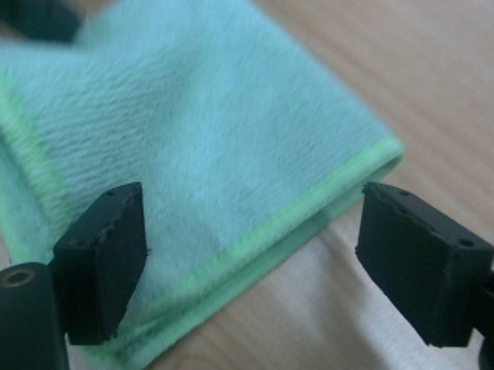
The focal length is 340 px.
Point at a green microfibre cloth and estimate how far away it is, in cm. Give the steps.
Position in the image: (184, 102)
Edge pixels: (3, 236), (273, 25)
Span in pixels = sqrt((273 - 3)**2 + (236 - 25)**2) = 343 px
True span ~ 11.3 cm
Depth = focal length * true span / span in pixels = 340 * 11.3 / 343 = 11.2 cm
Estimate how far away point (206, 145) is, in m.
0.107
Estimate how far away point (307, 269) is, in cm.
11.7
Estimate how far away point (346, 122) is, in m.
0.100
